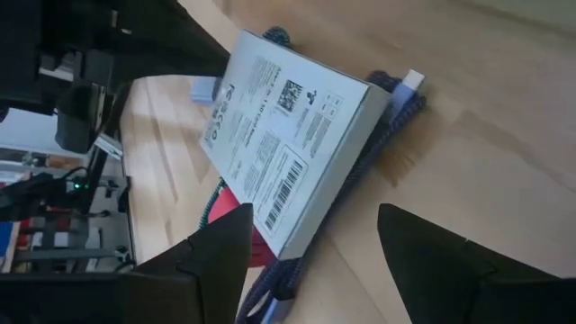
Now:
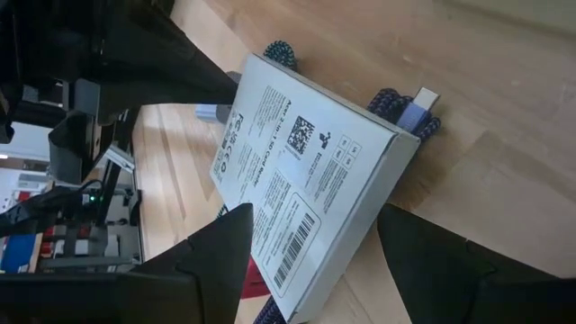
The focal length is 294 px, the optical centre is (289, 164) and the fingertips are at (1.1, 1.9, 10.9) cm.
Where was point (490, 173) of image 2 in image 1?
[470, 145]
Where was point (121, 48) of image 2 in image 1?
[136, 20]
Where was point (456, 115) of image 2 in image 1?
[440, 95]
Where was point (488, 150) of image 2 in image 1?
[468, 125]
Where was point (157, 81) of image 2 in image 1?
[162, 54]
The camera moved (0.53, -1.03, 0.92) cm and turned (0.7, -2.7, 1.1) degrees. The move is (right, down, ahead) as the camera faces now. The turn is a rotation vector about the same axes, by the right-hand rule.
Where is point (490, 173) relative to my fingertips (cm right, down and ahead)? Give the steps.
Same point in image 1: (470, 145)
Lens distortion: small
Without the rotation = (470, 145) rotated by (-0.7, 2.7, -1.1) degrees = (489, 144)
Parallax in y = 144 - 173 = -29 px
Pixels from centre = 144 - 164 = -20 px
Depth = (focal length * move down - pixels from centre * move ahead) / parallax = (294 * (-1.03) - (-20) * 0.92) / (-29) = (-302.82 - (-18.4)) / (-29) = -284.42 / (-29) = 9.8 cm
Right of the camera = (x - centre x) * depth / focal length = (490 - 289) * 9.8 / 294 = 6.7 cm
Down from the camera = (y - centre y) * depth / focal length = (173 - 164) * 9.8 / 294 = 0.3 cm
Offset = (right, down, depth) - fingertips = (6.7, 0.3, 9.8) - (1.1, 1.9, 10.9) = (5.6, -1.6, -1.1) cm
Between the fingers? no
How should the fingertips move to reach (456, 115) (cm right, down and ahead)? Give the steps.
Same point in image 1: (440, 95)
Lens distortion: small
Without the rotation = (440, 95) rotated by (-0.7, 2.7, -1.1) degrees = (456, 94)
Parallax in y = 94 - 115 = -21 px
Pixels from centre = 94 - 164 = -70 px
Depth = (focal length * move down - pixels from centre * move ahead) / parallax = (294 * (-1.03) - (-70) * 0.92) / (-21) = (-302.82 - (-64.4)) / (-21) = -238.42 / (-21) = 11.4 cm
Right of the camera = (x - centre x) * depth / focal length = (456 - 289) * 11.4 / 294 = 6.5 cm
Down from the camera = (y - centre y) * depth / focal length = (115 - 164) * 11.4 / 294 = -1.9 cm
Offset = (right, down, depth) - fingertips = (6.5, -1.9, 11.4) - (1.1, 1.9, 10.9) = (5.4, -3.8, 0.5) cm
Between the fingers? no
